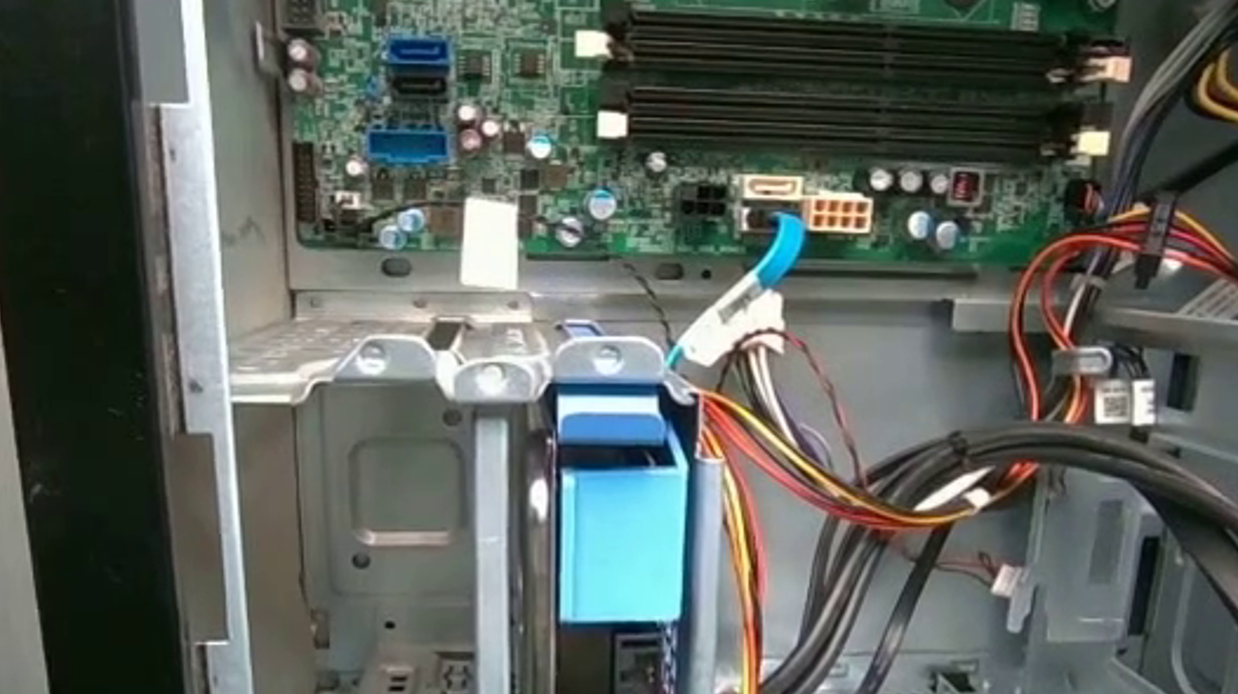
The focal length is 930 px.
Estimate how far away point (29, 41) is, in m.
0.11
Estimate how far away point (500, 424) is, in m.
0.15
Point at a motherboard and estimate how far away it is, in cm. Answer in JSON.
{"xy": [657, 71], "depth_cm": 26.3}
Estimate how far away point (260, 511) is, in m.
0.25
